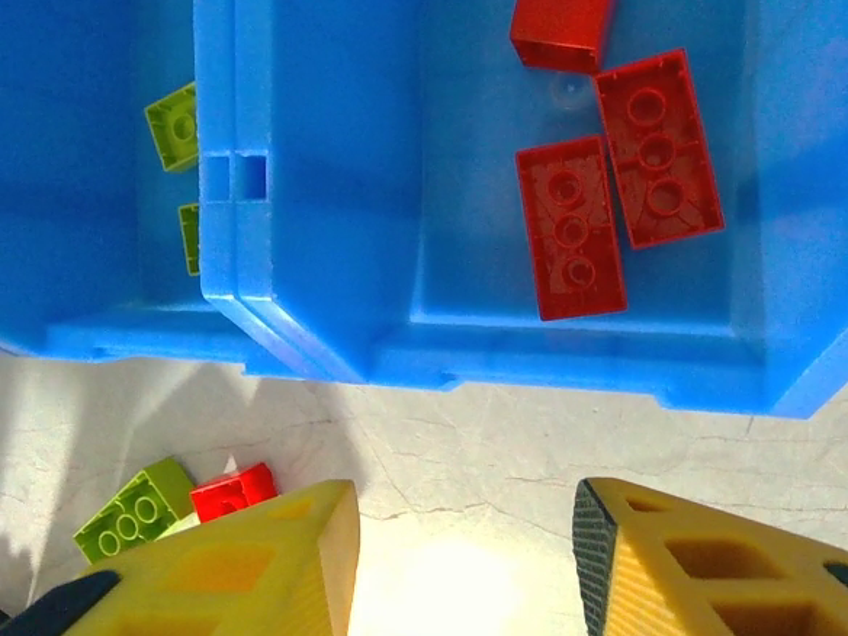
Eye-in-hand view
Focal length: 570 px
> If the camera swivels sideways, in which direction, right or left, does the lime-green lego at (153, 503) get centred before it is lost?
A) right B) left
B) left
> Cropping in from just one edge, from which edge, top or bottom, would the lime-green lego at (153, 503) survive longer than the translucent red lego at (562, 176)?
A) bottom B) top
B) top
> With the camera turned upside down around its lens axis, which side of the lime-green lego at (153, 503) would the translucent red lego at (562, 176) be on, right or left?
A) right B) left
B) left
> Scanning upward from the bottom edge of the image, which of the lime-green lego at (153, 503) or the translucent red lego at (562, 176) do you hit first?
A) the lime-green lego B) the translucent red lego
A) the lime-green lego
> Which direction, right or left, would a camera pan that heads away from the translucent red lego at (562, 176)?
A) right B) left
B) left
